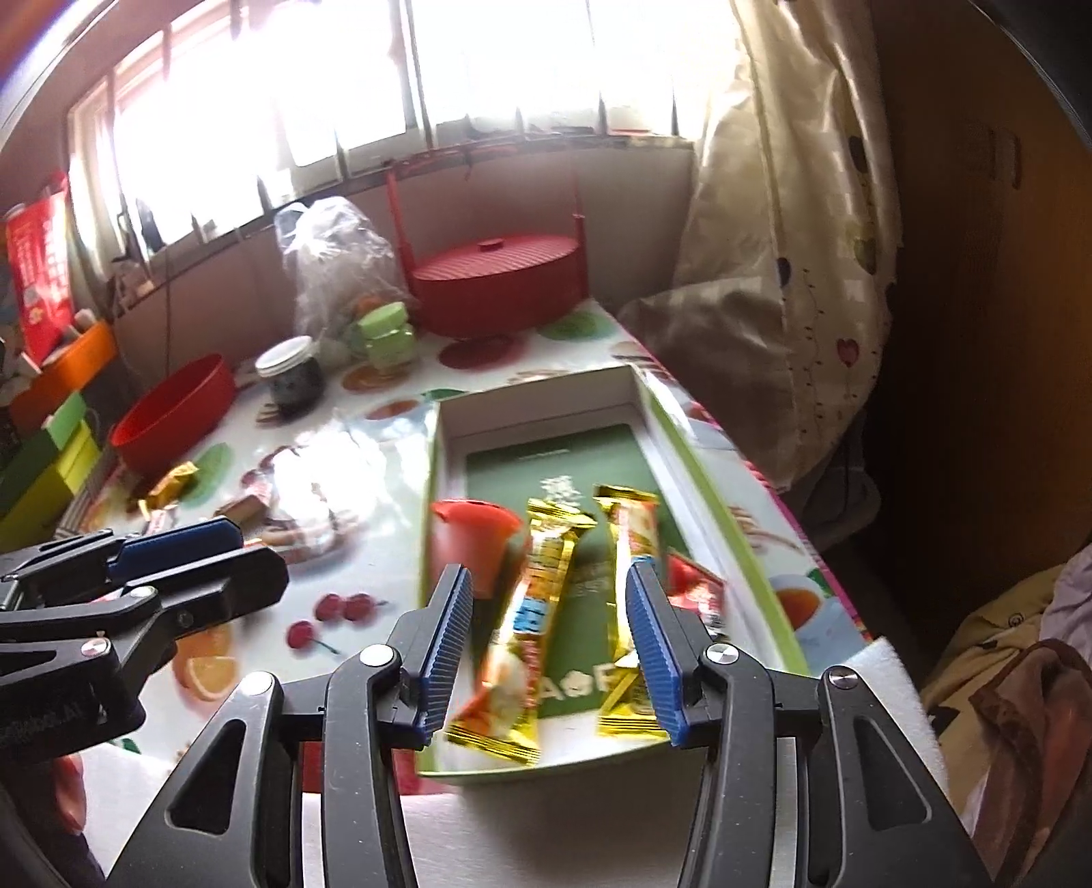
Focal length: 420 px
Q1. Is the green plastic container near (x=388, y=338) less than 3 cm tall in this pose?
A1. no

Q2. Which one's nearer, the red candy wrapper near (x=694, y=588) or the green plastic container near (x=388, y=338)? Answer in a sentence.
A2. The closer one is the red candy wrapper.

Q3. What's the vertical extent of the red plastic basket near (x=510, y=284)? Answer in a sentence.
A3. Its top is 8.0 cm up.

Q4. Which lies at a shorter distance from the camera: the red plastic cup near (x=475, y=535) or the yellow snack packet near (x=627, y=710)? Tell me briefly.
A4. Looks like the yellow snack packet.

